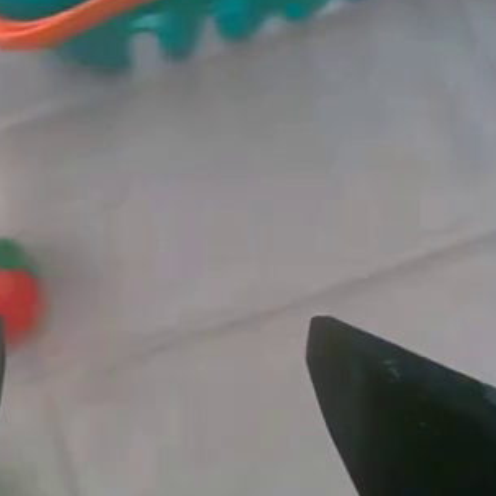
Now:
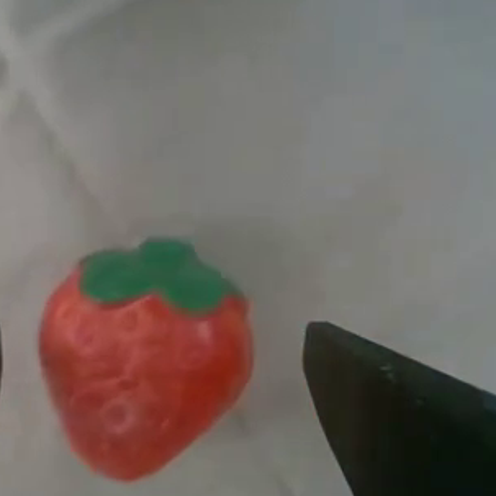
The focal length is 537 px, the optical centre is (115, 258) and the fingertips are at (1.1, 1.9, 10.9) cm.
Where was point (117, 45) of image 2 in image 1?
[26, 141]
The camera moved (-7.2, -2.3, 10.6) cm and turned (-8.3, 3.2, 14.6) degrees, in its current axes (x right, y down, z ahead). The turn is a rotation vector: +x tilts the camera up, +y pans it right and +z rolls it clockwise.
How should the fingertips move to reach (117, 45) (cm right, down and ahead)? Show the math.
In image 1: (26, 141)
Lens distortion: small
Without the rotation = (26, 141) rotated by (8.3, -3.2, -14.6) degrees = (-48, 87)
Parallax in x = -48 - 117 = -165 px
Pixels from centre = -48 - 115 = -163 px
Depth = (focal length * move right - pixels from centre * move ahead) / parallax = (537 * (-7.2) - (-163) * 10.6) / (-165) = (-3866.4 - (-1727.8)) / (-165) = -2138.6 / (-165) = 13.0 cm
Right of the camera = (x - centre x) * depth / focal length = (117 - 115) * 13.0 / 537 = 0.0 cm
Down from the camera = (y - centre y) * depth / focal length = (45 - 258) * 13.0 / 537 = -5.2 cm
Offset = (right, down, depth) - fingertips = (0.0, -5.2, 13.0) - (1.1, 1.9, 10.9) = (-1.1, -7.1, 2.1) cm
Is that point where the fingertips would close? no
